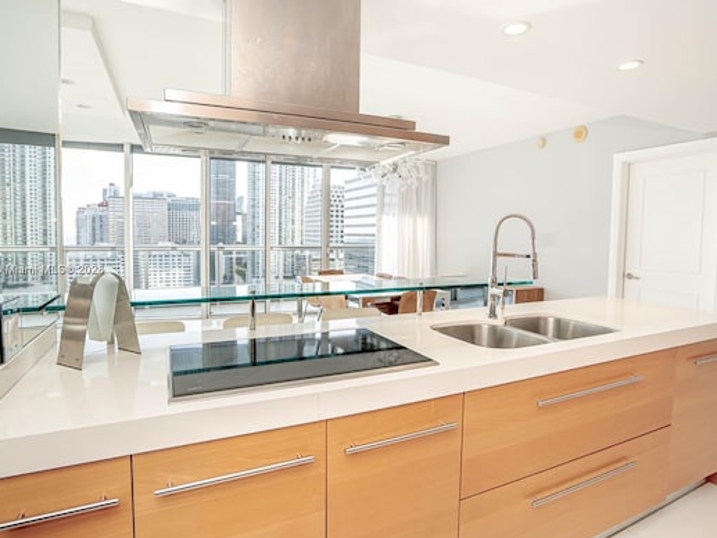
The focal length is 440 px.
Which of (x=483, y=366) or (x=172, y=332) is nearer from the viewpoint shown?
(x=483, y=366)

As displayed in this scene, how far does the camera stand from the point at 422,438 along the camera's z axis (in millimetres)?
1212

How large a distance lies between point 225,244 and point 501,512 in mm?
5728

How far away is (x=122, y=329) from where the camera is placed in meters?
1.42

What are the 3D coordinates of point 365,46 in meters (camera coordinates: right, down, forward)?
(0.04, -1.10, 2.17)

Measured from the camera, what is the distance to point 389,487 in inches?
46.7

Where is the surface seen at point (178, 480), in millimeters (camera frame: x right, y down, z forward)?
(-390, 458, 953)

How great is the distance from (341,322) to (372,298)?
8.21ft

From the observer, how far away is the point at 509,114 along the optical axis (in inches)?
169

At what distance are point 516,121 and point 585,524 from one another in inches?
155

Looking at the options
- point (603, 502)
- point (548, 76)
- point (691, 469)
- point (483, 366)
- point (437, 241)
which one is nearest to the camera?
point (483, 366)

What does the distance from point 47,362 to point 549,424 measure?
1577mm

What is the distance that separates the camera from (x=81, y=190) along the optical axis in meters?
5.71

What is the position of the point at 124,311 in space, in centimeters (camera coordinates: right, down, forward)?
(-76, 14, 143)

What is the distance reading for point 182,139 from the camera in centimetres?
154

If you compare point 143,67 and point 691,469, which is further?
point 143,67

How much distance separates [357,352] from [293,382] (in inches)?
13.3

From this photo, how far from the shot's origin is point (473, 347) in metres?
1.50

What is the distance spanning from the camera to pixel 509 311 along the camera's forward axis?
2211 mm

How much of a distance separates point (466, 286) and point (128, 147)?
221 inches

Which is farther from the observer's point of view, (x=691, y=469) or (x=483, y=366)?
(x=691, y=469)

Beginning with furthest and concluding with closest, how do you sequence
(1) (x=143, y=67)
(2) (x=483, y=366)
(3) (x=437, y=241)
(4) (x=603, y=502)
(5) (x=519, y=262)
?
(3) (x=437, y=241) → (5) (x=519, y=262) → (1) (x=143, y=67) → (4) (x=603, y=502) → (2) (x=483, y=366)

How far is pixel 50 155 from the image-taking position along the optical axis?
1.29m
